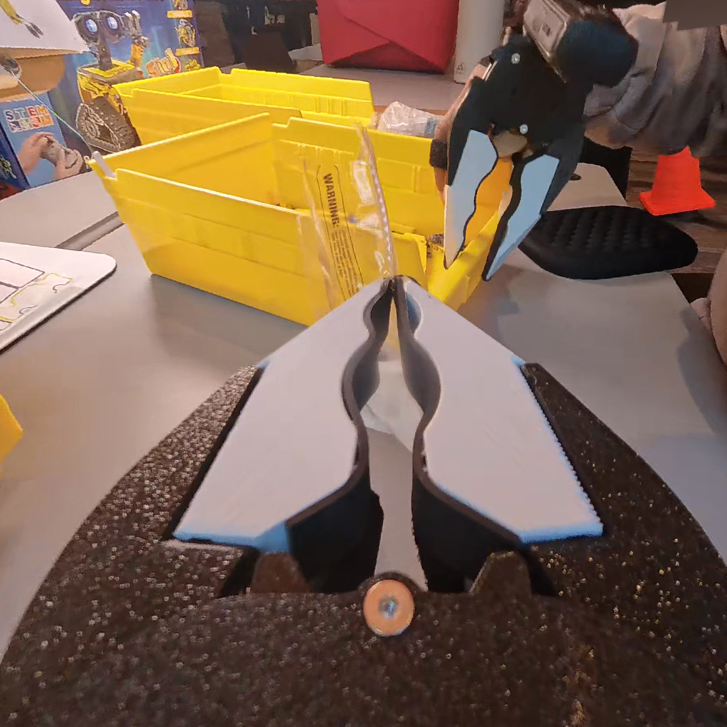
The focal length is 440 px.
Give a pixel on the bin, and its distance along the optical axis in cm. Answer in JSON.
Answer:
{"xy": [195, 224], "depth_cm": 34.1}

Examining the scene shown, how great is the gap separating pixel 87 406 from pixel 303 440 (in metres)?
0.271

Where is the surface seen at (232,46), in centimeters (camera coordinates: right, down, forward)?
(-71.4, -175.1, 235.8)

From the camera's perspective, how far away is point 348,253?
0.163 meters

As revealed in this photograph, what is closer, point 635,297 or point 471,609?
point 471,609

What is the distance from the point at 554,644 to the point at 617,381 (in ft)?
0.984

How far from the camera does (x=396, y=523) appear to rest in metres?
0.232

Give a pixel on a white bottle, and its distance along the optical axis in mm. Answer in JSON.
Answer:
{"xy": [482, 3], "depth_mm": 792}

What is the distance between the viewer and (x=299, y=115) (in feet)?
1.652

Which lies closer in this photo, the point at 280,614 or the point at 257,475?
the point at 280,614

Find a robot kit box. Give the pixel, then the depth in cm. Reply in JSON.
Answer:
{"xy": [133, 31], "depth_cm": 59.7}

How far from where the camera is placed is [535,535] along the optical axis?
0.064 meters

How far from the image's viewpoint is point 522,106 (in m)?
0.281

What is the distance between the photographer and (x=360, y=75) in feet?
3.184

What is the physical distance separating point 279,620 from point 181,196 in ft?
1.094

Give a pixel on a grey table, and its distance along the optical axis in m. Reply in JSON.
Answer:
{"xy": [587, 360], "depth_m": 0.318}

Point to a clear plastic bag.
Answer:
(352, 213)

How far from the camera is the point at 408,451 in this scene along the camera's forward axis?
26.4cm

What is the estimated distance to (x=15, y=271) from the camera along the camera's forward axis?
0.396 meters

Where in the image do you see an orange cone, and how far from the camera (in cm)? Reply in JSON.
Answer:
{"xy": [675, 181], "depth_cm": 205.4}

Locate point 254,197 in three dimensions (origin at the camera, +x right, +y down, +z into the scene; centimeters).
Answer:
(-12.2, -19.2, 49.9)

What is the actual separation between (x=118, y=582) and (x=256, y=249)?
0.288 m

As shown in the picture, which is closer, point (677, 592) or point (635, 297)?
point (677, 592)
